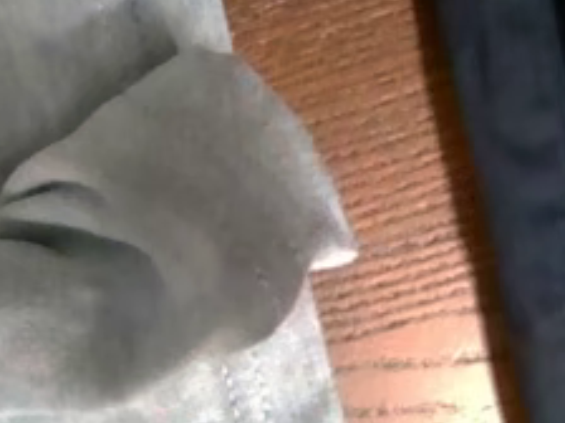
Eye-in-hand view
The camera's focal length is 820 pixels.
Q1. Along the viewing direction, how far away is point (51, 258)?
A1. 14.0 cm.

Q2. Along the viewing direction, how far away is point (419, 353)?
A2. 16.6 cm.

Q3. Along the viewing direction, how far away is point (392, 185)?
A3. 15.9 cm.

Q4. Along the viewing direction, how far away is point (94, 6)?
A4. 14.2 cm.

